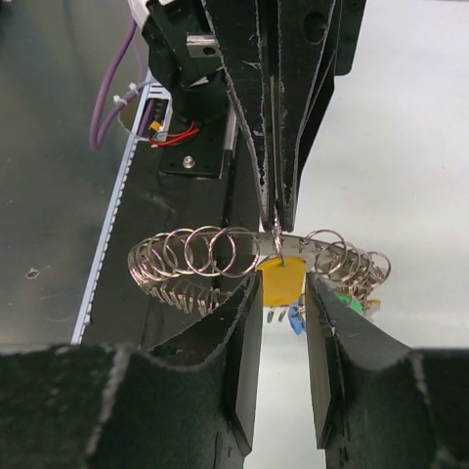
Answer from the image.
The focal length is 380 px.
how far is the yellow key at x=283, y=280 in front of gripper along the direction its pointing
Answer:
Still 1.5cm.
